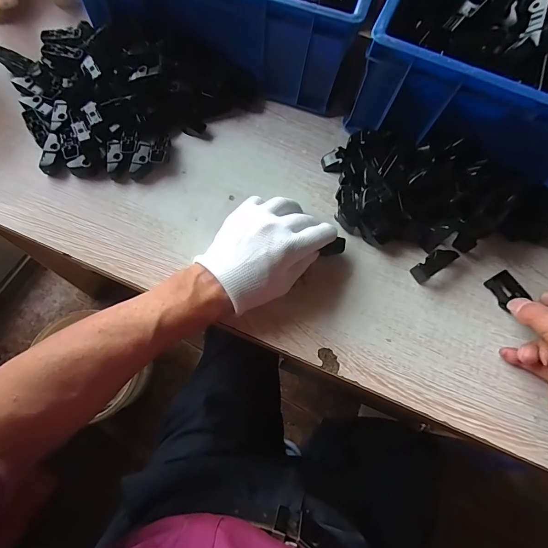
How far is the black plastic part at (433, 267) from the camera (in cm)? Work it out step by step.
Opposite edges: (414, 279), (454, 250)
Real size ≈ 5.3 cm
Size in pixels = √((454 - 414)² + (279 - 250)²) = 49 px
Focal length ≈ 350 px
Depth = focal length · real size / size in pixels = 350 · 5.3 / 49 = 37.9 cm
